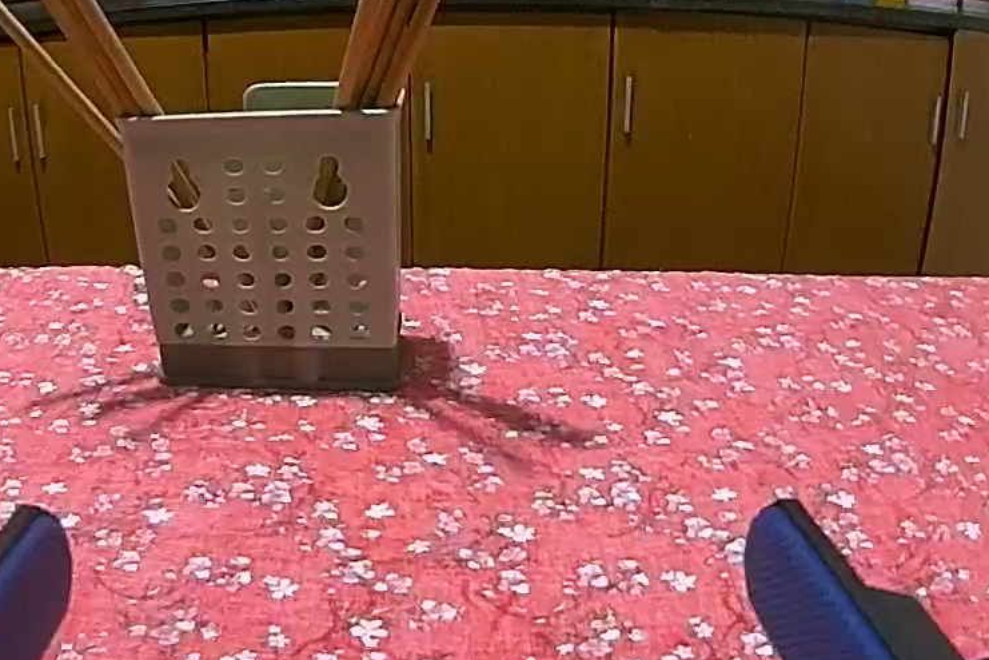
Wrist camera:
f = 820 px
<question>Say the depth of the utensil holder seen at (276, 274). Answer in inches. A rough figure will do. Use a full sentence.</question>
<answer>From the lens, the utensil holder seen at (276, 274) is about 15 in away.</answer>
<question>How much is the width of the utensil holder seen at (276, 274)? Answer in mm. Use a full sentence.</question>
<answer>Width-wise, the utensil holder seen at (276, 274) comes in at 129 mm.</answer>
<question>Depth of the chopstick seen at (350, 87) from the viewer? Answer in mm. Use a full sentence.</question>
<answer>From the lens, the chopstick seen at (350, 87) is about 346 mm away.</answer>
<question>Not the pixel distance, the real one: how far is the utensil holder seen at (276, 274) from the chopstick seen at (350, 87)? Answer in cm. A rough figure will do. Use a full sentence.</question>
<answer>The real-world distance between the utensil holder seen at (276, 274) and the chopstick seen at (350, 87) is approximately 10 cm.</answer>
